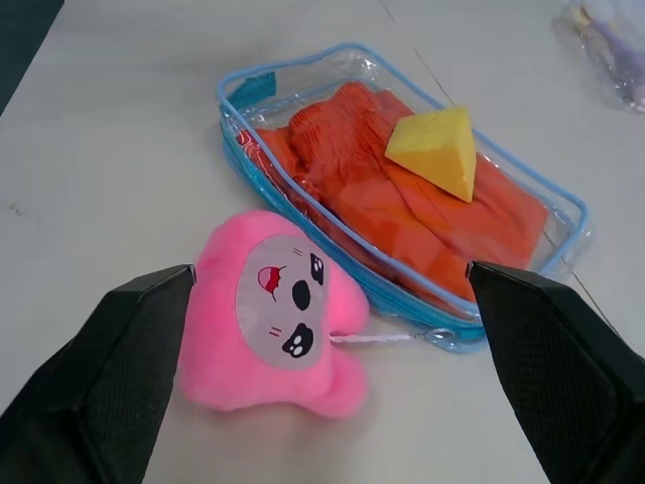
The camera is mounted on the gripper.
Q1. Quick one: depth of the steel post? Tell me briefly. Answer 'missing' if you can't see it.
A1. missing

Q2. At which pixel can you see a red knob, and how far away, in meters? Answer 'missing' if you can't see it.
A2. missing

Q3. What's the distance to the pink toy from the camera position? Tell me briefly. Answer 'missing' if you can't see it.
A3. From where the picture was taken, the pink toy is about 0.162 metres away.

